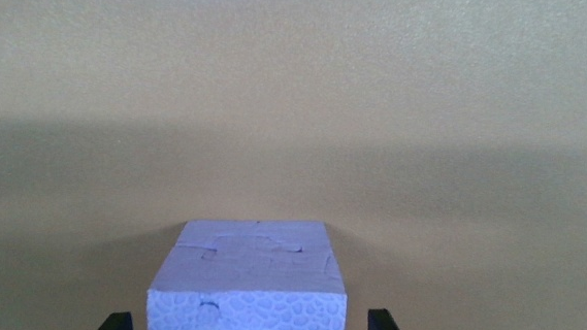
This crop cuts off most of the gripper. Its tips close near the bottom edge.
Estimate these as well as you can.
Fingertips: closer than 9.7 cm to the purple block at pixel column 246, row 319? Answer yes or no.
yes
